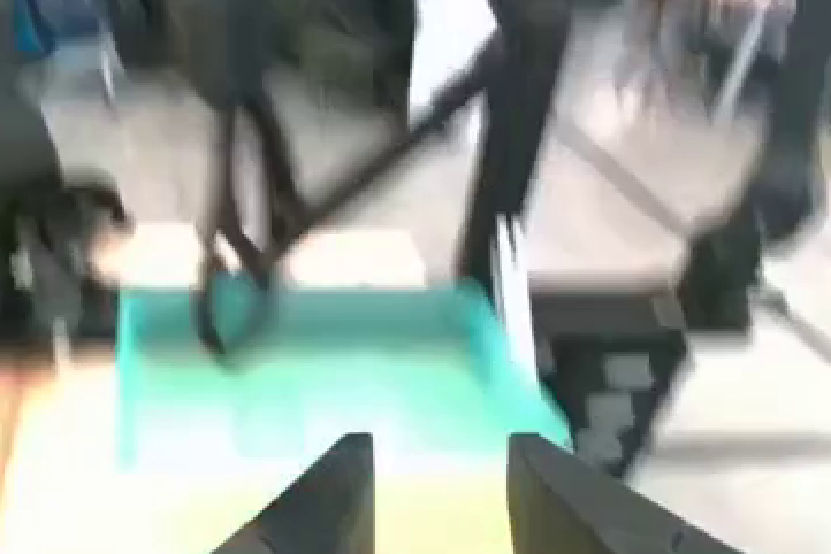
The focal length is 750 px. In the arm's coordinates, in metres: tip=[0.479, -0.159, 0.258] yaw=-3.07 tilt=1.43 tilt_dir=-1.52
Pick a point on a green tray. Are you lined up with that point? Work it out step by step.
Green tray: at (305, 371)
Going straight down, the gripper lands: below the picture
Offset right in the picture ≈ -0.036 m
Offset up in the picture ≈ 0.391 m
Picture right, in the arm's axes = (cos(yaw), sin(yaw)) = (cos(-3.07), sin(-3.07)) = (-0.997, -0.072)
Picture up, in the arm's axes = (-sin(yaw), cos(yaw)) = (0.072, -0.997)
Move = offset right × picture right + offset up × picture up = -0.036 × (-0.997, -0.072) + 0.391 × (0.072, -0.997) = (0.064, -0.387) m
Goal = tip + move = (0.479, -0.159) + (0.064, -0.387) = (0.543, -0.546) m
Distance to move = √(0.064² + (-0.387)²) = 0.392 m
Lined up (within 0.02 m)? 0.392 ≥ 0.02, so no
